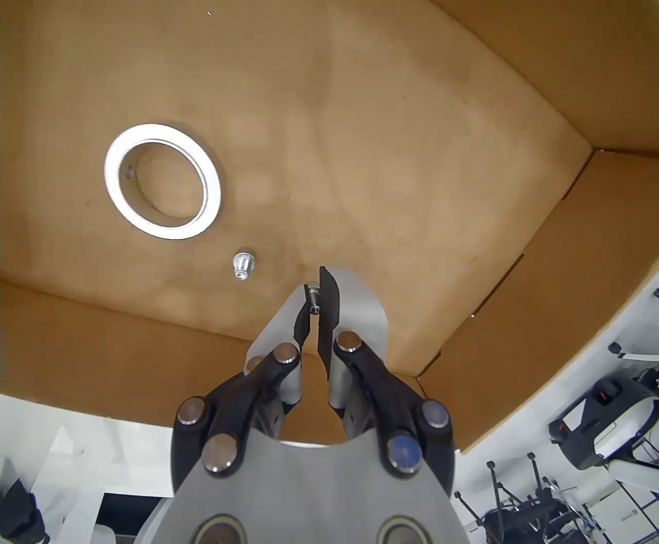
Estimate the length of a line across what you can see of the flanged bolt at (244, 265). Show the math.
True size ≈ 1.6 cm
Edge pixels: (244, 251), (244, 279)
Apparent size = 279 − 251 = 28 px
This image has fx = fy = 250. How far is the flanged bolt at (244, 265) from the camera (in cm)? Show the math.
Depth = focal length × true size ÷ apparent size = 250 × 1.6 ÷ 28 = 14.3 cm
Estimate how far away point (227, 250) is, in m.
0.143
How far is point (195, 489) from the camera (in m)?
0.051
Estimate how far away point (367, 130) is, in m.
0.122
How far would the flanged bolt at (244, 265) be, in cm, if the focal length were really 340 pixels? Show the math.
Depth = focal length × true size ÷ apparent size = 340 × 1.6 ÷ 28 = 19.4 cm
